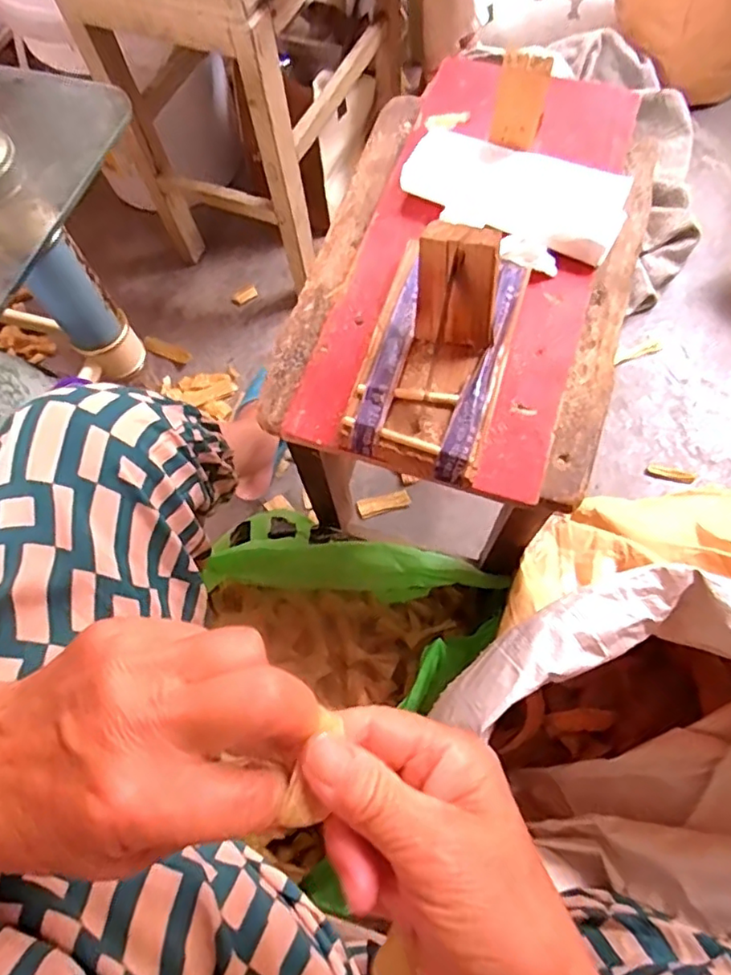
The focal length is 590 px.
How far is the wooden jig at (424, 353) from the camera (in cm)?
36.0
